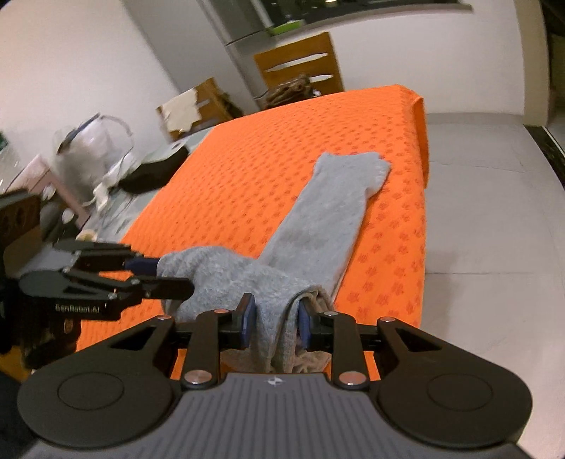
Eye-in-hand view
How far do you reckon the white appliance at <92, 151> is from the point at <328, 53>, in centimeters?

105.9 cm.

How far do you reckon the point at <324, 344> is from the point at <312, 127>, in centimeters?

49.3 cm.

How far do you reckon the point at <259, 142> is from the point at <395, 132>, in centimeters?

29.5 cm.

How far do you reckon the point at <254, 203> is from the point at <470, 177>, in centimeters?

143.6 cm.

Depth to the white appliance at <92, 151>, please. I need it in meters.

0.740 m.

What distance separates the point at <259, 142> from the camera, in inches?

21.7 in.

